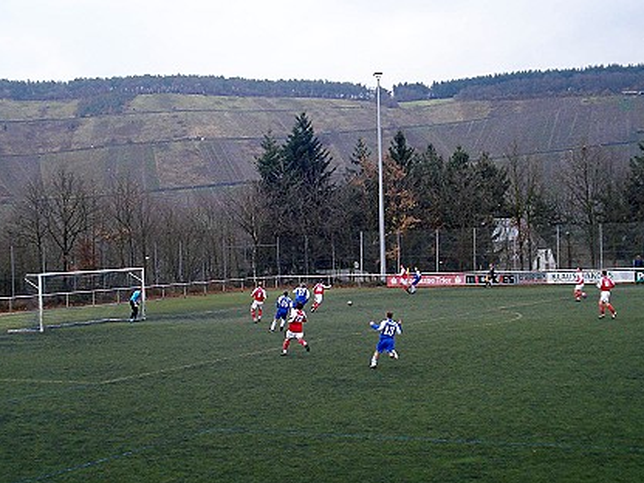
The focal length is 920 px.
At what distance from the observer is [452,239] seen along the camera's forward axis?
70819mm

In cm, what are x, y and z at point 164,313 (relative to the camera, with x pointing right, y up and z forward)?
(-805, -369, 4705)

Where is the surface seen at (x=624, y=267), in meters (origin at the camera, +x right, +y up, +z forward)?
(21.62, -1.84, 66.40)

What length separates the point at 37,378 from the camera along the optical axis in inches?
904

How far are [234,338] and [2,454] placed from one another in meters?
17.6

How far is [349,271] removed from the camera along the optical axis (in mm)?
77218

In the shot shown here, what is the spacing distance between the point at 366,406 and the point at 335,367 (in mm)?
5701

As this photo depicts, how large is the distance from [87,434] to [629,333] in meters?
18.6

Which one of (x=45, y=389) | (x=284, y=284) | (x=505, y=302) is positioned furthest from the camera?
(x=284, y=284)

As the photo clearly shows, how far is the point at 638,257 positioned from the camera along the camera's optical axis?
65.1m

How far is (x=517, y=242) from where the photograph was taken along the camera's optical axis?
250 feet

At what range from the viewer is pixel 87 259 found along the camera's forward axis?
2775 inches

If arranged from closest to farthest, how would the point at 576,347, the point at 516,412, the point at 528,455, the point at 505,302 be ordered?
the point at 528,455, the point at 516,412, the point at 576,347, the point at 505,302

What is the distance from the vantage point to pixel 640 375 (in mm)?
19877

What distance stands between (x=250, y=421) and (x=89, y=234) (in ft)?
192

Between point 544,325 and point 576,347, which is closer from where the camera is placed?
point 576,347

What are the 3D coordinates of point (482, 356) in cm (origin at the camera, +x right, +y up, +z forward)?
(419, -302, 2416)

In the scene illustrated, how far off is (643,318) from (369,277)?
36.9 m

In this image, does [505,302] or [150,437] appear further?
[505,302]

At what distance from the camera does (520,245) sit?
75.1 meters

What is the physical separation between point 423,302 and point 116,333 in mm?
17924

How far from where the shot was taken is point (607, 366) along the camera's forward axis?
846 inches

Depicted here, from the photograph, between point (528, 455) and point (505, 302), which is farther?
point (505, 302)
